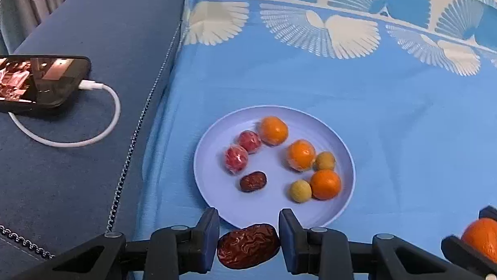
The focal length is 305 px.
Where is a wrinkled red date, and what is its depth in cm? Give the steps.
Position in the image: (248, 251)
Edge pixels: (242, 228), (254, 267)
Size in the image = √((254 − 242)² + (267 − 228)²) = 41 px
True size ≈ 1.9 cm
Distance from the camera = focal length × true size / size in the image = 305 × 1.9 / 41 = 14.1 cm
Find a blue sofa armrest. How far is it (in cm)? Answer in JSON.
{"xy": [67, 130], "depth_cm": 23.6}
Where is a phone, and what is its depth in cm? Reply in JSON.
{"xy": [22, 80], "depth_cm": 23.1}
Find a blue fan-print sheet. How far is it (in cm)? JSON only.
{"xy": [402, 130], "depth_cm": 45.0}
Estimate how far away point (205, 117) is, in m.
0.441
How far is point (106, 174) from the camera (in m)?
0.283
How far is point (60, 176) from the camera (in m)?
0.220
